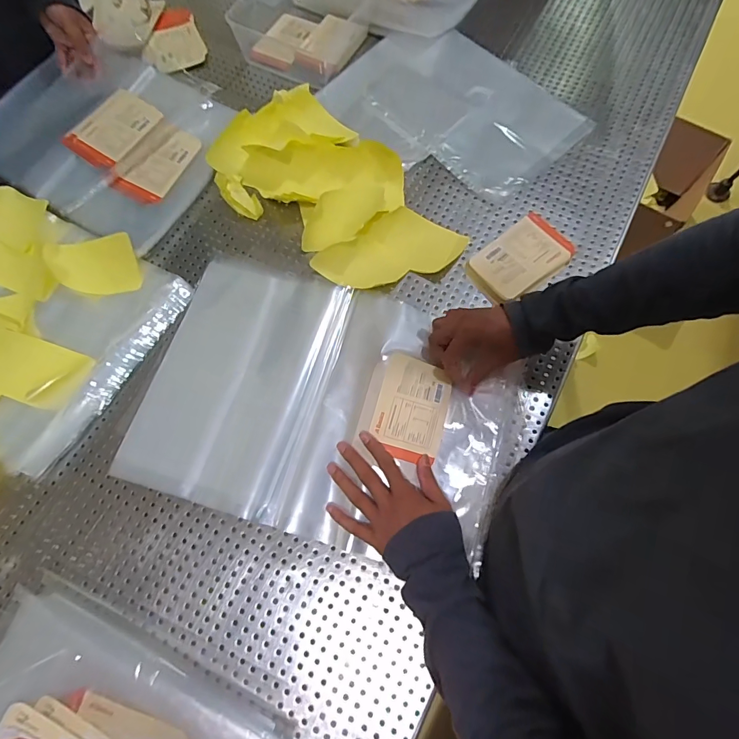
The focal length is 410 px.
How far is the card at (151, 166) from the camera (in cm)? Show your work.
Endpoints: (181, 130), (130, 197)
True size ≈ 13.5 cm
Apparent size = √((181 - 130)² + (197 - 130)²) = 84 px
Distance from the camera = focal length × true size / apparent size = 410 × 13.5 / 84 = 65.9 cm
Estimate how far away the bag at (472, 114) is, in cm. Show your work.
Endpoints: (365, 52), (543, 172)
True size ≈ 35.6 cm
Apparent size = √((543 - 365)² + (172 - 52)²) = 215 px
Distance from the camera = focal length × true size / apparent size = 410 × 35.6 / 215 = 67.9 cm
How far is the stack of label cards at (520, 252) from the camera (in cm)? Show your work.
Endpoints: (481, 290), (558, 231)
True size ≈ 13.8 cm
Apparent size = √((558 - 481)² + (290 - 231)²) = 97 px
Distance from the camera = focal length × true size / apparent size = 410 × 13.8 / 97 = 58.3 cm
